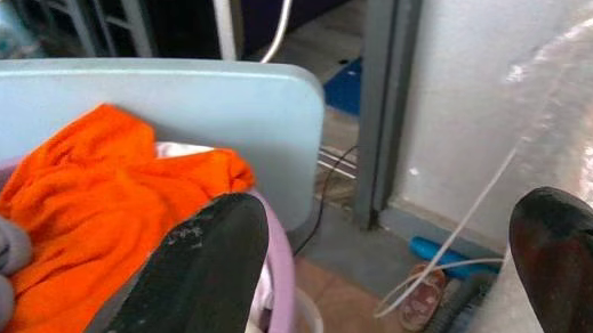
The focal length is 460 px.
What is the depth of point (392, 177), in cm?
96.6
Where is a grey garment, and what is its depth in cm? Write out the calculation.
Position in the image: (13, 248)
Opposite edges: (13, 224), (13, 273)
Span in pixels = 273 - 224 = 49 px
Actual span ≈ 2.9 cm
Distance = focal length · actual span / span in pixels = 460 · 2.9 / 49 = 27.2 cm
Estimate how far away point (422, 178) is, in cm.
94.3
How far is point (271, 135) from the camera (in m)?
0.390
